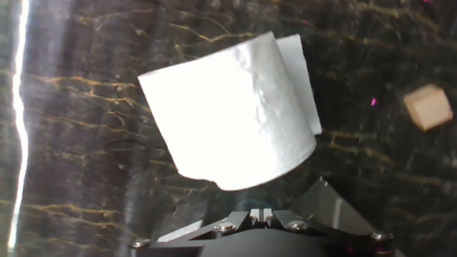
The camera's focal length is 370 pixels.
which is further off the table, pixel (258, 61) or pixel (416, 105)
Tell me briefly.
Pixel (258, 61) is higher.
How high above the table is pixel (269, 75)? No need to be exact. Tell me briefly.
It's 8 cm up.
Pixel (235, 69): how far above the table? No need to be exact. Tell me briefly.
It's 9 cm up.
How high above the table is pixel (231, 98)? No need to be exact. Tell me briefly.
It's 10 cm up.
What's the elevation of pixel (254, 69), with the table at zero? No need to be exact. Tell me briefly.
It's 9 cm up.
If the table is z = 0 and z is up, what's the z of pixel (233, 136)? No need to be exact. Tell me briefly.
Its height is 9 cm.
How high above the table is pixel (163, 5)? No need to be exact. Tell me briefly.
It's 0 cm up.
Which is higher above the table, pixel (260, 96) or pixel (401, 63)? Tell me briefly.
Pixel (260, 96) is higher.
